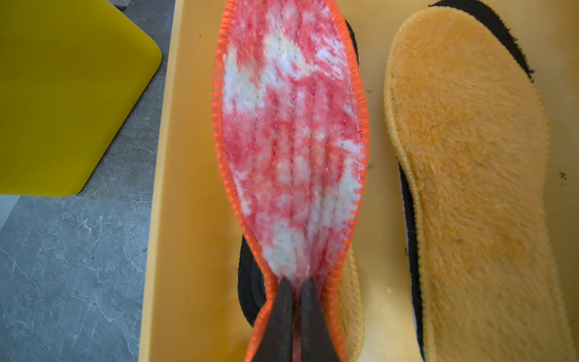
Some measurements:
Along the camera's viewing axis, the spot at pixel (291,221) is 84 millimeters out.
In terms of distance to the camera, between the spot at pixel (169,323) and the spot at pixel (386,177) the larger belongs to the spot at pixel (386,177).
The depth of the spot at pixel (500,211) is 94 millimeters.
